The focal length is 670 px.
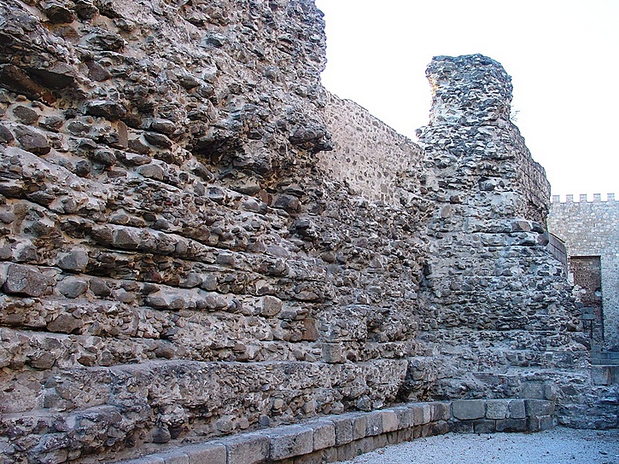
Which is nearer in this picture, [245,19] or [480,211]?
[245,19]

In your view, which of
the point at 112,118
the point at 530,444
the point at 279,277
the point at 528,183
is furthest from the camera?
the point at 528,183

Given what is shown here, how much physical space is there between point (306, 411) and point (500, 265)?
4.42m

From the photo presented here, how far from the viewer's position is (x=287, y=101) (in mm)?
6733

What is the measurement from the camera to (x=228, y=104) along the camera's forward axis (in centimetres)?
608

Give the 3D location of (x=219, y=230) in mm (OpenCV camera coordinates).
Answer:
(-760, -11, 5664)

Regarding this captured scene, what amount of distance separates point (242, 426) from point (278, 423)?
0.52 metres

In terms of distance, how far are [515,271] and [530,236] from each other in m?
0.56

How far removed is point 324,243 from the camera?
23.8ft

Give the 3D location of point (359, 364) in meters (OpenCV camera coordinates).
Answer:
(0.53, 1.43, 7.19)

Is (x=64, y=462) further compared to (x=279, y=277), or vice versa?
(x=279, y=277)

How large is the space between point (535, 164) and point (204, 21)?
7.06 meters

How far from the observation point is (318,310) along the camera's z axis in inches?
267

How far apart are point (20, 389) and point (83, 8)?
270cm

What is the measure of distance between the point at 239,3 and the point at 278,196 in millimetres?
1885

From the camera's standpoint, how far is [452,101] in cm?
1017

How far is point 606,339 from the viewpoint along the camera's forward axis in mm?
25948

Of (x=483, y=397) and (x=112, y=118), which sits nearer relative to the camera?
(x=112, y=118)

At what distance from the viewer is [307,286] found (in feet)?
21.7

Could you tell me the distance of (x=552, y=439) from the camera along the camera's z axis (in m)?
7.98

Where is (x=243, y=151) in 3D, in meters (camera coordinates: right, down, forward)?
(-0.60, -0.73, 6.07)

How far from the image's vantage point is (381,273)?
8436 mm

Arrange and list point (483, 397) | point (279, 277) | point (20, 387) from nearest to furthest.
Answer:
point (20, 387)
point (279, 277)
point (483, 397)
